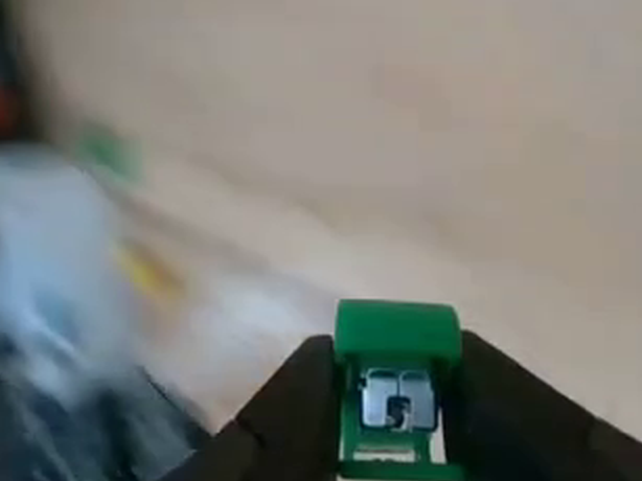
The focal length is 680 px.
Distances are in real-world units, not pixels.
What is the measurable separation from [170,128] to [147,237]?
0.137m

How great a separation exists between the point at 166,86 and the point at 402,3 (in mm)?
225

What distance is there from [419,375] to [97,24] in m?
0.460

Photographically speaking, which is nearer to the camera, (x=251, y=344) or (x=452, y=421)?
(x=452, y=421)

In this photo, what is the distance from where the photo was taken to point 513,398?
80 millimetres

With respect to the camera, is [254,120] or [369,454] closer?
[369,454]

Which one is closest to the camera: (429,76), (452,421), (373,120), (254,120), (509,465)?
(509,465)

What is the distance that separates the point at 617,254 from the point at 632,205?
0.015 meters

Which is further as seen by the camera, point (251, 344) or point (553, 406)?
point (251, 344)

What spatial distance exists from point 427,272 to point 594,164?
8.7 centimetres

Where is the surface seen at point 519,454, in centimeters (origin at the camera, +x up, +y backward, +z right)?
(-2.2, -7.0, 2.1)

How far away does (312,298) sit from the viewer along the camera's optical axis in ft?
1.101

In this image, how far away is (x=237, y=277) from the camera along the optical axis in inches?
16.02

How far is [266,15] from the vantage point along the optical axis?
11.54 inches

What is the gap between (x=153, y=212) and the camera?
19.97 inches

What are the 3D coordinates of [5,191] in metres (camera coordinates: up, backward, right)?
(0.043, -0.588, -0.275)

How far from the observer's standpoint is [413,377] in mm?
94

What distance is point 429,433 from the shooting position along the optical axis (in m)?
0.094

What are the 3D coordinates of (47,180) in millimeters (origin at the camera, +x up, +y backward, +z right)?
(50, -571, -231)

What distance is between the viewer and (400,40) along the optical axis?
22.9 cm

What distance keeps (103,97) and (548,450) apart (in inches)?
20.18

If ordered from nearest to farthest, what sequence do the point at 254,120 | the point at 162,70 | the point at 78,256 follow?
the point at 254,120, the point at 162,70, the point at 78,256

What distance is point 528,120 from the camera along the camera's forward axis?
0.638 feet
